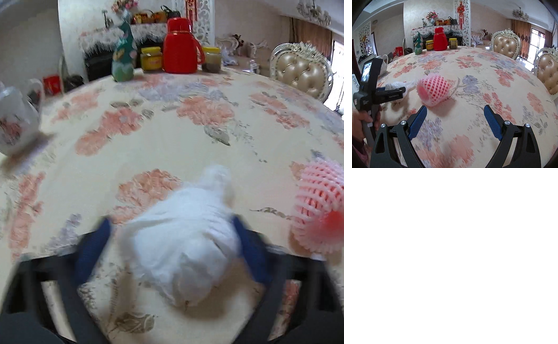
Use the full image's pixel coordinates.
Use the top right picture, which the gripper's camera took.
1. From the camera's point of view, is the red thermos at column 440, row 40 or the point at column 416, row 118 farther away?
The red thermos at column 440, row 40
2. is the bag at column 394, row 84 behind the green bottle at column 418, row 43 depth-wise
No
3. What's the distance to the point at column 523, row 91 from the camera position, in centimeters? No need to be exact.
Approximately 23cm
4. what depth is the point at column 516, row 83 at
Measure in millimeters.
Approximately 276mm
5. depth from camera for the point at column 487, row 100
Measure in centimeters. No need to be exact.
Approximately 22cm
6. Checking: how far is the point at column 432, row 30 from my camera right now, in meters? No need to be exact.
Approximately 1.89m
